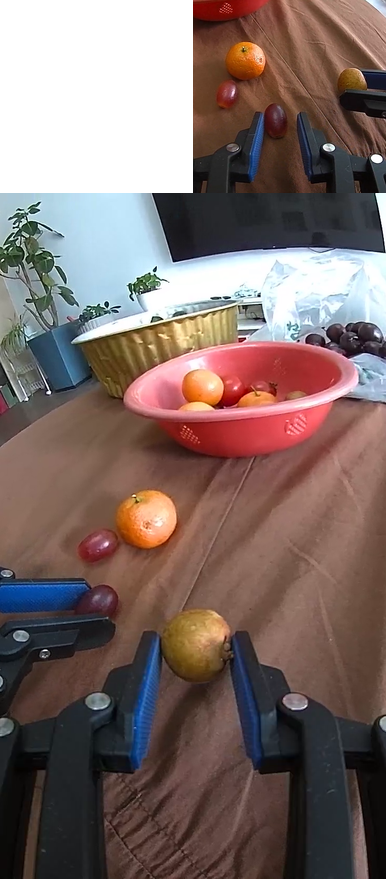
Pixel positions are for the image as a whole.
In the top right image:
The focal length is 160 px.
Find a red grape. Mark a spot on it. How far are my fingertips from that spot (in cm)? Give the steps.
Where the fingertips would meet: at (279, 118), depth ≈ 13.1 cm
Red grape: at (275, 120), depth ≈ 12.0 cm
Ahead = object depth - fingertip depth = 12.0 - 13.1 = -1.1 cm
Right of the fingertips ≈ -0.3 cm
Down from the fingertips ≈ -0.1 cm
Straight-line distance = √(ahead² + right² + down²) = √((-1.1)² + (-0.3)² + (-0.1)²) = 1.1 cm
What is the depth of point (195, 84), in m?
0.144
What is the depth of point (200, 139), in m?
0.115
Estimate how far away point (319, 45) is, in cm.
19.5
